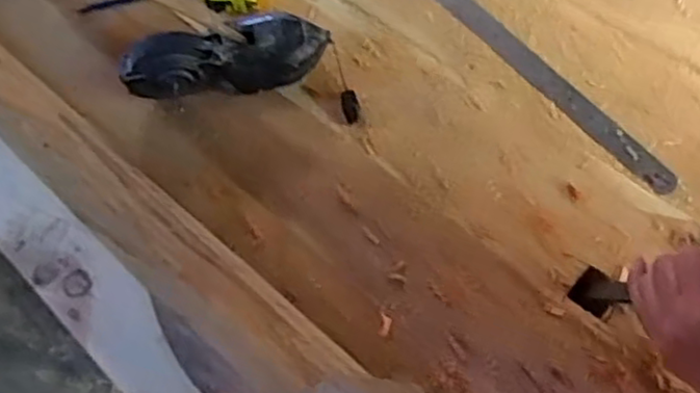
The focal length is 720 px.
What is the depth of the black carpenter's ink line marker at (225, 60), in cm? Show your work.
Opposite edges: (120, 81), (331, 38)
Physical size across the line of sight ≈ 20.7 cm
Size in the image = √((331 − 120)² + (81 − 38)²) = 215 px
Depth = focal length × physical size / size in the image = 720 × 20.7 / 215 = 69.3 cm
